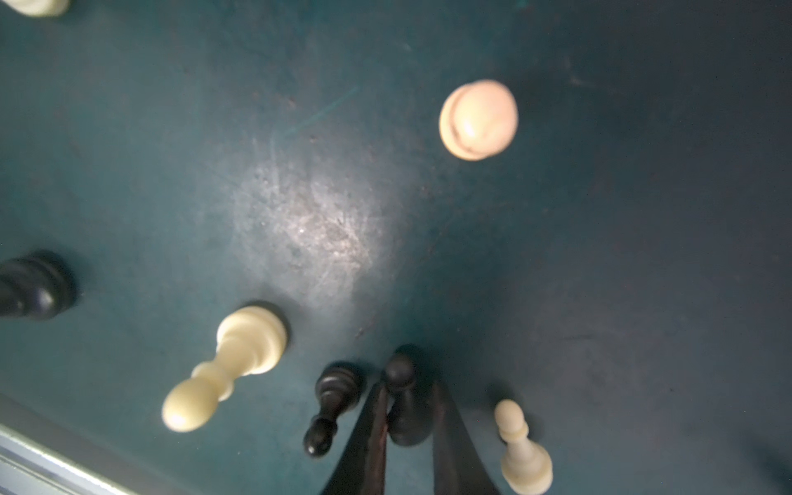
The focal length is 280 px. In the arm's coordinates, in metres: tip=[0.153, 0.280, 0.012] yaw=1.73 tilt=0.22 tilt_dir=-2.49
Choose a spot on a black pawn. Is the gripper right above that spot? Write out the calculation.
Black pawn: pixel (339, 384)
Where the gripper would land: (401, 402)
Offset right in the image ≈ -0.021 m
Offset up in the image ≈ 0.006 m
Image right, in the arm's axes = (cos(yaw), sin(yaw)) = (cos(1.73), sin(1.73)) = (-0.159, 0.987)
Image up, in the arm's axes = (-sin(yaw), cos(yaw)) = (-0.987, -0.159)
Move = offset right × image right + offset up × image up = -0.021 × (-0.159, 0.987) + 0.006 × (-0.987, -0.159) = (-0.003, -0.022) m
New position = tip + move = (0.153, 0.280) + (-0.003, -0.022) = (0.150, 0.258) m
Distance to move = √((-0.003)² + (-0.022)²) = 0.022 m
Lined up (within 0.02 m)? 0.022 ≥ 0.02, so no
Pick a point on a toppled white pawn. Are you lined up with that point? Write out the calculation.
Toppled white pawn: pixel (479, 109)
Where the gripper would land: (401, 402)
Offset right in the image ≈ 0.014 m
Offset up in the image ≈ 0.083 m
Image right, in the arm's axes = (cos(yaw), sin(yaw)) = (cos(1.73), sin(1.73)) = (-0.159, 0.987)
Image up, in the arm's axes = (-sin(yaw), cos(yaw)) = (-0.987, -0.159)
Move = offset right × image right + offset up × image up = 0.014 × (-0.159, 0.987) + 0.083 × (-0.987, -0.159) = (-0.084, 0.001) m
New position = tip + move = (0.153, 0.280) + (-0.084, 0.001) = (0.069, 0.281) m
Distance to move = √((-0.084)² + 0.001²) = 0.084 m
Lined up (within 0.02 m)? 0.084 ≥ 0.02, so no
